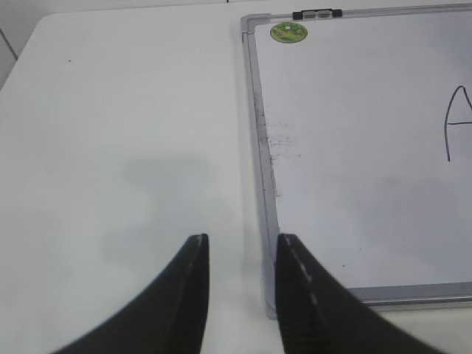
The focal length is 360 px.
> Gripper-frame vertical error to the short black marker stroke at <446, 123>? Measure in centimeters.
down by 3.3
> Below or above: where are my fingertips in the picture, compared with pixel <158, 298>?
above
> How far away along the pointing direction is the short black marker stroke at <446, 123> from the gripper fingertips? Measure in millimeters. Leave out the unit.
308
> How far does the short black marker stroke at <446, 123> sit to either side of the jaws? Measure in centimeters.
right by 23.6
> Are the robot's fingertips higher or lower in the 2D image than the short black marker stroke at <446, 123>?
lower
